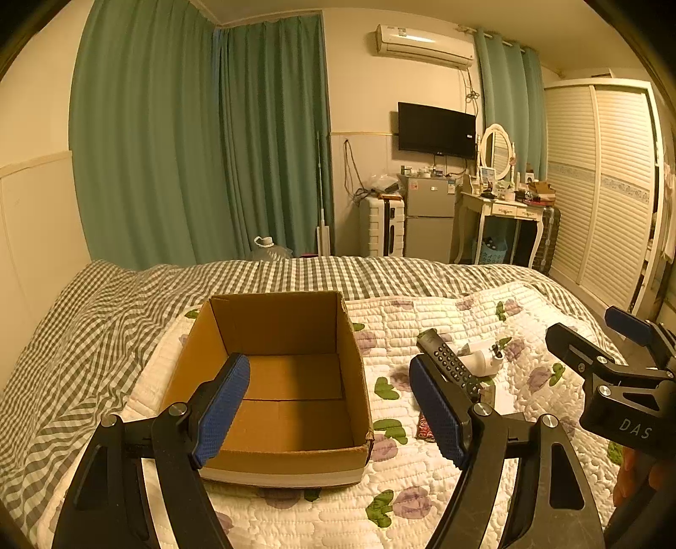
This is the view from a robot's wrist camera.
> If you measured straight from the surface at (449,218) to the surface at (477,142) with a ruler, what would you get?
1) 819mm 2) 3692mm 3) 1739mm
1
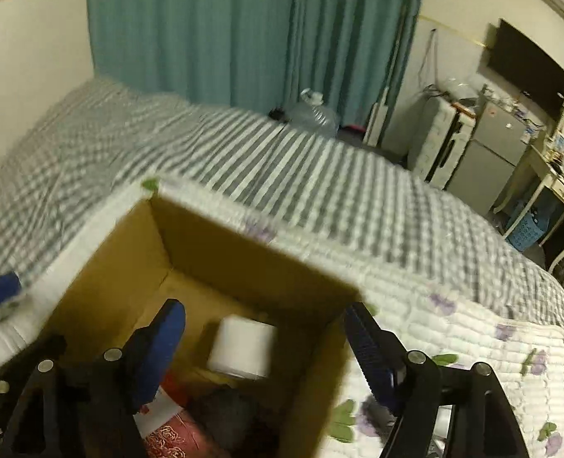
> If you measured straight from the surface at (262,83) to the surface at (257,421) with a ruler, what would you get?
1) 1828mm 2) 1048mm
1
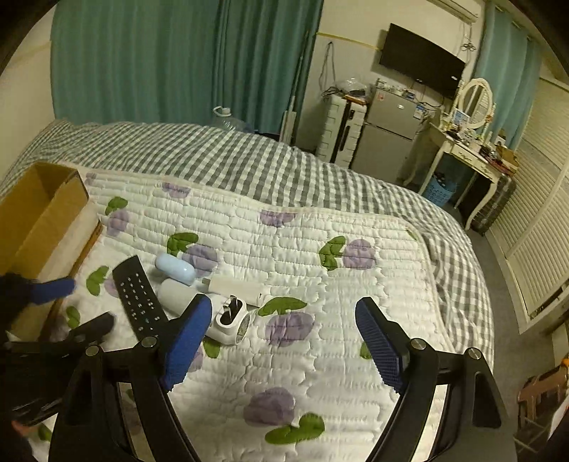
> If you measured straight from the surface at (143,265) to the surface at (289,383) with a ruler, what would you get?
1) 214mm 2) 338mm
1
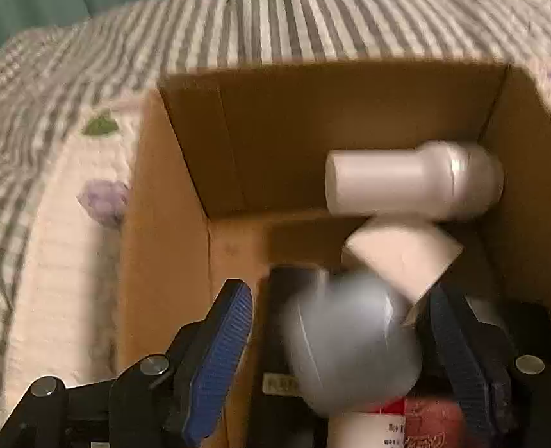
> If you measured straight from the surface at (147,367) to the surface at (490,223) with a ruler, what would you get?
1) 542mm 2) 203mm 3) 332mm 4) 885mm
2
